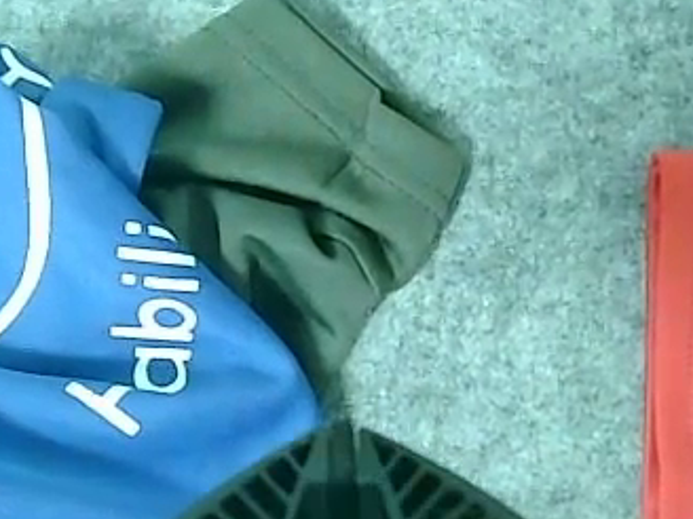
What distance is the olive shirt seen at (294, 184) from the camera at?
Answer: I'd estimate 23.9 cm.
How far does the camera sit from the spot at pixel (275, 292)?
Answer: The spot at pixel (275, 292) sits about 24.1 cm away.
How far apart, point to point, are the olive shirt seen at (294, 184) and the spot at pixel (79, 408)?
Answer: Around 7.3 cm, point to point.
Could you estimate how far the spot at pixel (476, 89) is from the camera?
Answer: Looks like 24.9 cm.
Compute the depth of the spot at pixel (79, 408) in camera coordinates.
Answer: Approximately 22.0 cm.
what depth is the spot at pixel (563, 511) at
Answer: It's 24.6 cm away.
